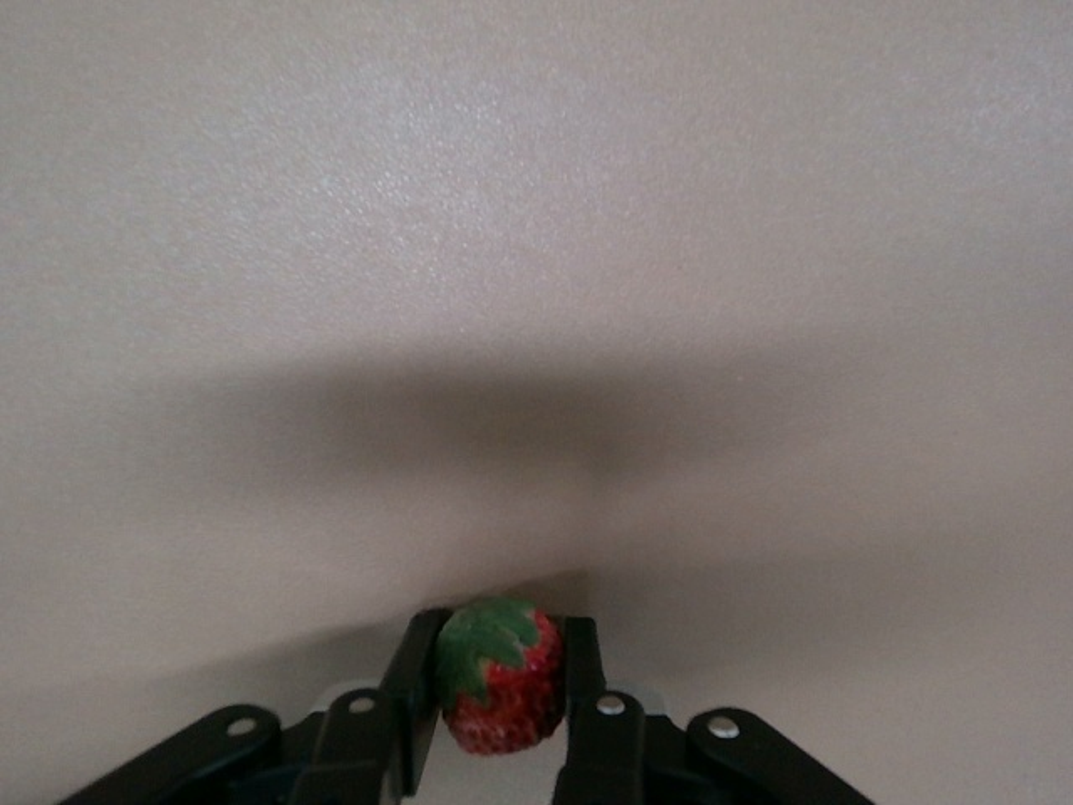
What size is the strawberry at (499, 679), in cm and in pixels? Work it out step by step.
Real span: about 3.1 cm
Edge pixels: (499, 597), (499, 753)
Apparent span = 753 - 597 = 156 px
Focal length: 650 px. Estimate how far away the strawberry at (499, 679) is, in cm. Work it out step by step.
Distance = focal length * real span / apparent span = 650 * 3.1 / 156 = 12.9 cm
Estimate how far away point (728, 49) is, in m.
0.14
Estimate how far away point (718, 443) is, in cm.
15.1
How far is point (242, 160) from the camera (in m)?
0.13
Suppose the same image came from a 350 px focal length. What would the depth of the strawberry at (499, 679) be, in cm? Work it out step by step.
Distance = focal length * real span / apparent span = 350 * 3.1 / 156 = 7.0 cm
